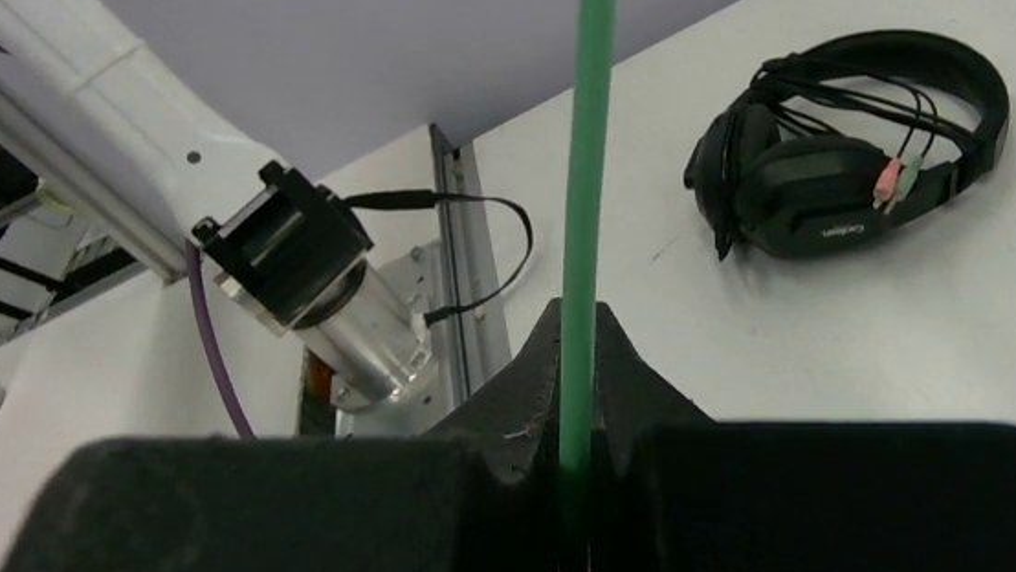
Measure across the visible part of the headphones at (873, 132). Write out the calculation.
True size: about 18.9 cm
Endpoints: (694, 191), (1006, 90)
Size in pixels = sqrt((1006 - 694)^2 + (191 - 90)^2) = 328 px
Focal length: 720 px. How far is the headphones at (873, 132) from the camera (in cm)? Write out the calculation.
Distance from the camera = focal length * true size / size in pixels = 720 * 18.9 / 328 = 41.5 cm
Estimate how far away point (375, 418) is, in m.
0.470
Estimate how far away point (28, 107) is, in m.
0.621
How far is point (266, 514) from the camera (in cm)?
3.2
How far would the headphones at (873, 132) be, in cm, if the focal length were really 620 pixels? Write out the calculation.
Distance from the camera = focal length * true size / size in pixels = 620 * 18.9 / 328 = 35.7 cm
